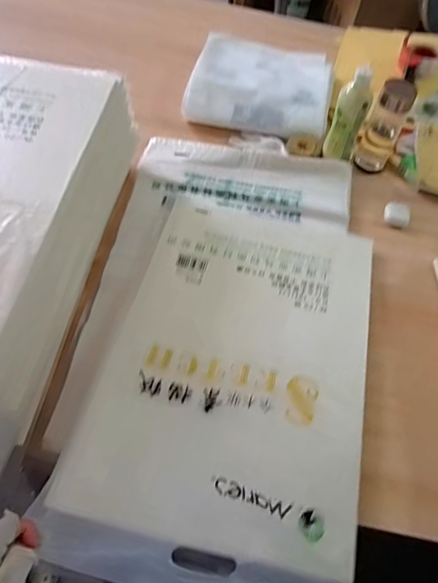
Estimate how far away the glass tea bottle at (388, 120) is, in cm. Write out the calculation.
Edge pixels: (404, 78), (364, 172)
Physical span: about 20.7 cm
Span in the image = sqrt((404 - 364)^2 + (172 - 78)^2) = 102 px
Focal length: about 430 px
Distance = focal length * physical span / span in the image = 430 * 20.7 / 102 = 87.3 cm
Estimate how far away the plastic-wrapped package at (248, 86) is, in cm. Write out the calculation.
Edge pixels: (189, 76), (329, 102)
Physical span: about 32.5 cm
Span in the image = sqrt((329 - 189)^2 + (102 - 76)^2) = 142 px
Distance = focal length * physical span / span in the image = 430 * 32.5 / 142 = 98.4 cm
